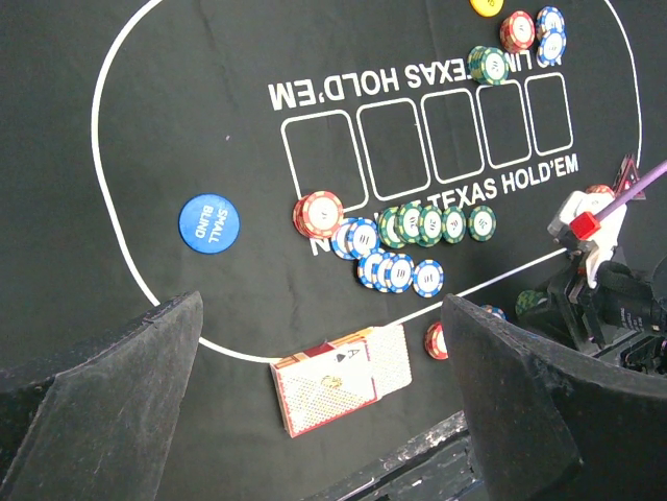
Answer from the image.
If I'm looking through this camera, how far away is the spot at pixel 613,152 in centimetres? A rough figure will do. -> 56 centimeters
depth of the spot at pixel 118,69
Use centimetres. A rough figure will do. -> 31 centimeters
Does the camera see the spot at pixel 75,426 from a shorter distance than the spot at pixel 280,127? -> yes
